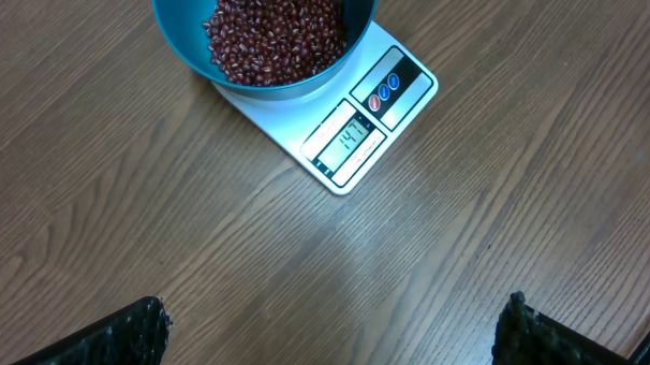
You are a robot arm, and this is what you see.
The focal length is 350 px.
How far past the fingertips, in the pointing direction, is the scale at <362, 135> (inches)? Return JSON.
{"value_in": 9.9}
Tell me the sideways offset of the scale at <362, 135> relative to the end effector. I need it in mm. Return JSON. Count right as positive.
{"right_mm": 24}
